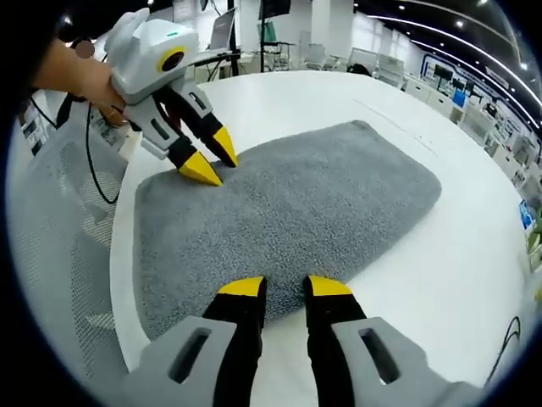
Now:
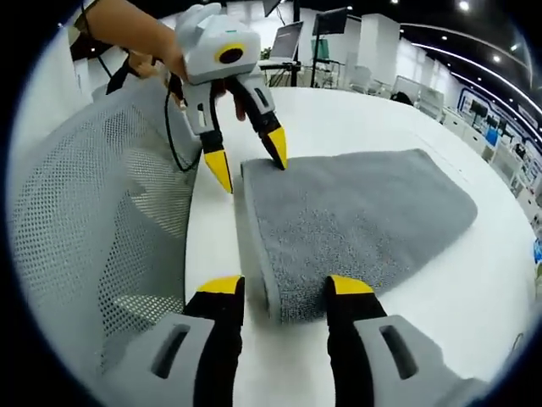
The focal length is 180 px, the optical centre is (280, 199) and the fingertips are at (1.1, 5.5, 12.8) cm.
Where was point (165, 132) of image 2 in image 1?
[89, 168]
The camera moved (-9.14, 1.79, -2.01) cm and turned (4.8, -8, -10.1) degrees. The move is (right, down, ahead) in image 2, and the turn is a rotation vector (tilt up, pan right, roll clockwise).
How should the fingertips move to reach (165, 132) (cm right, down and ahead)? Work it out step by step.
Same point in image 1: (89, 168)
Lens distortion: too large to triangulate
Estimated depth: about 22.5 cm
Right of the camera: about -17.9 cm
Down from the camera: about -10.4 cm
From the fingertips = (right, down, depth) - fingertips = (-17.9, -10.4, 22.5) - (1.1, 5.5, 12.8) = (-19.0, -15.9, 9.7) cm
If I closed now, would that point be between the fingertips? no
